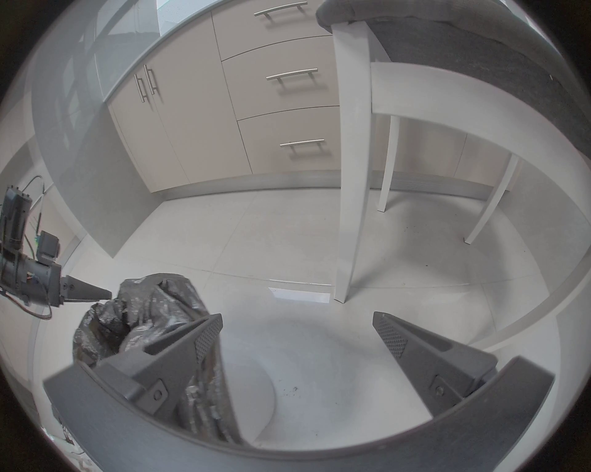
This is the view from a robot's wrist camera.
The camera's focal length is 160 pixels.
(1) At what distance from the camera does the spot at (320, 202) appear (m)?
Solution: 0.608 meters.
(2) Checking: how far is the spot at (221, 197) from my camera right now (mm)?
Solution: 773 millimeters.
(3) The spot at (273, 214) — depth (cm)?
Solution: 60.1 centimeters.
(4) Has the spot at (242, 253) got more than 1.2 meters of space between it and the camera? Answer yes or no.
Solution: No.
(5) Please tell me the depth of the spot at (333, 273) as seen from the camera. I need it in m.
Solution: 0.392 meters.
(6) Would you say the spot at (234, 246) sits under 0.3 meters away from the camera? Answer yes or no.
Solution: No.
